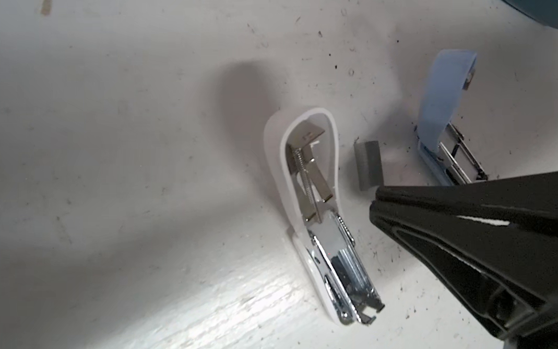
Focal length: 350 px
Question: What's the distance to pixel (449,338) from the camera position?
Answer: 222 millimeters

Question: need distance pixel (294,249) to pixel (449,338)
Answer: 138 millimeters

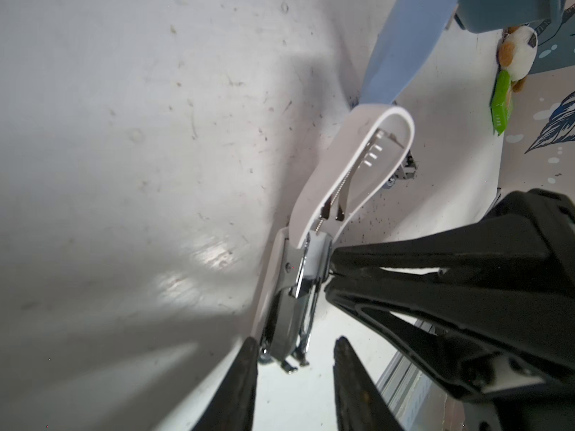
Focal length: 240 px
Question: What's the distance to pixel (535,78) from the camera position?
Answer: 444 millimeters

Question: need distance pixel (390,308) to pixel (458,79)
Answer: 256 millimeters

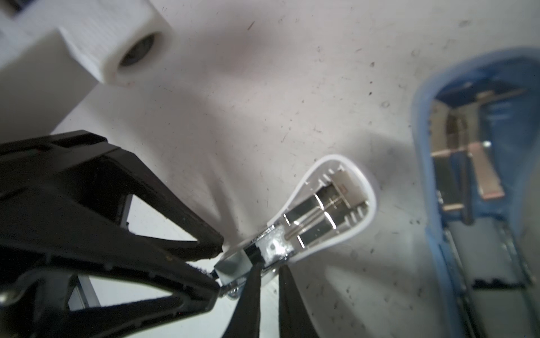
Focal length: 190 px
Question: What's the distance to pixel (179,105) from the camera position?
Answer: 181 millimeters

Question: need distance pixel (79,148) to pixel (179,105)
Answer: 95 millimeters

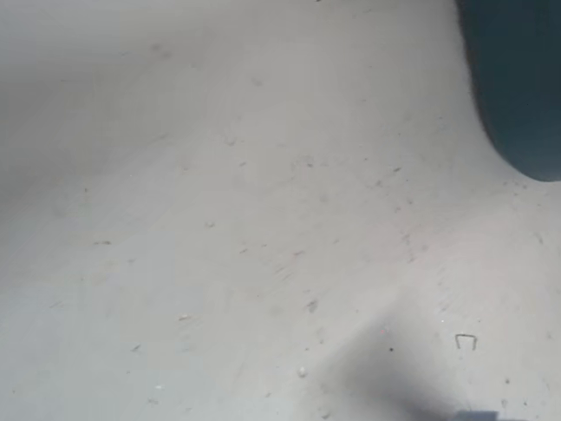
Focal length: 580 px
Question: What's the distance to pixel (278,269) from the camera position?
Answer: 213 millimeters

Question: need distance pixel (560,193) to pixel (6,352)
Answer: 254 millimeters

